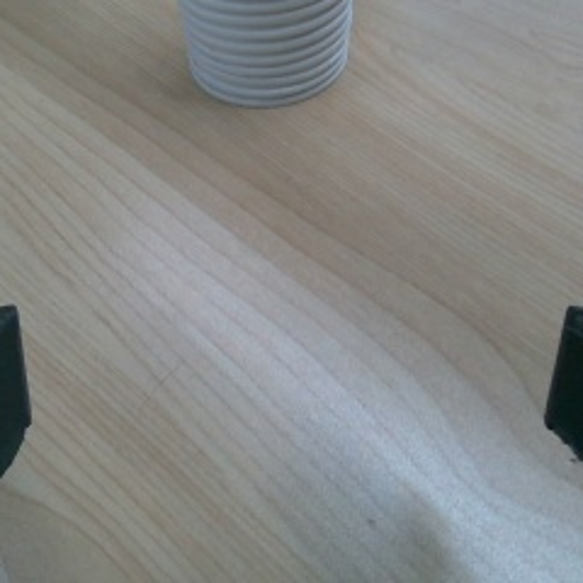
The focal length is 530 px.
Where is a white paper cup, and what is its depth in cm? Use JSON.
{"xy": [268, 44], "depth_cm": 20.0}
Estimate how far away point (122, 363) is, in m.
0.167
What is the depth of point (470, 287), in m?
0.170
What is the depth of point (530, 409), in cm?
14.8
